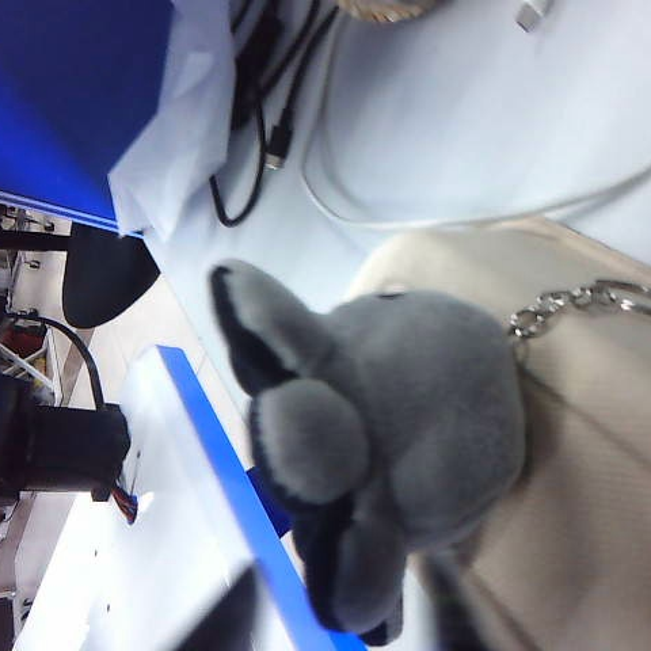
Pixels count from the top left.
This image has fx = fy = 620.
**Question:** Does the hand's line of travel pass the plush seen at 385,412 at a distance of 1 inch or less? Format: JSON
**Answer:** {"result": true}

